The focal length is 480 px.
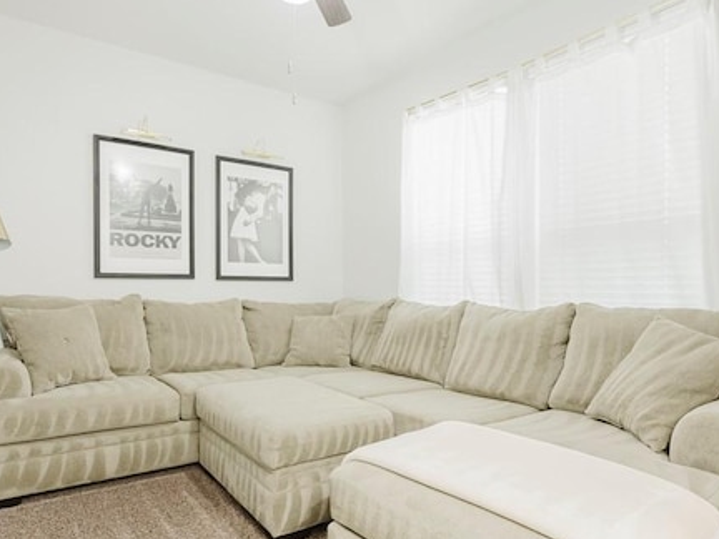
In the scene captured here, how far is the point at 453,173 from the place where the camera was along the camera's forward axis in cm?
335

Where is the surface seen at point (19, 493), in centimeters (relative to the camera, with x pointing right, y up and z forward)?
(-158, -104, 221)

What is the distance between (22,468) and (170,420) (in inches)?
26.2

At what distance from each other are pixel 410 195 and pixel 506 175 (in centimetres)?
87

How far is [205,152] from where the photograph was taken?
150 inches

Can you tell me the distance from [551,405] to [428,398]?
23.0 inches

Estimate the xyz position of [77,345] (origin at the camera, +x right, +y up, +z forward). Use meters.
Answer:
(-1.54, -0.42, 2.65)

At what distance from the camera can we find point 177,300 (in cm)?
365

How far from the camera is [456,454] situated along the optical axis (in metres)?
1.36

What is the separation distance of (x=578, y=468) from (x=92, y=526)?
1.97 m

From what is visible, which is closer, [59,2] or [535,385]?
[535,385]

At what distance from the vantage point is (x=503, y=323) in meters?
2.54

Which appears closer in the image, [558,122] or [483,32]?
[558,122]

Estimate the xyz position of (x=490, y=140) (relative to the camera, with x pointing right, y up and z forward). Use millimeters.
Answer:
(836, 815, 3141)

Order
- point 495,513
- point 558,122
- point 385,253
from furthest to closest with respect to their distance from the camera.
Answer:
point 385,253, point 558,122, point 495,513

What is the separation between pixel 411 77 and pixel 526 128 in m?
1.25

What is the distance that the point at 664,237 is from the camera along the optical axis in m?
2.27

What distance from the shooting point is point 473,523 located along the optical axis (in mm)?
1057

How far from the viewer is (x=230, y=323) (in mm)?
3414

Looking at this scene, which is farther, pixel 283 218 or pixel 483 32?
pixel 283 218

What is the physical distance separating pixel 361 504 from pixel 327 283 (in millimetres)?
3214

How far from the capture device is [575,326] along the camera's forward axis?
2.25 m

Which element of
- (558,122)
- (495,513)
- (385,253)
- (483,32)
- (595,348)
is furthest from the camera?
(385,253)
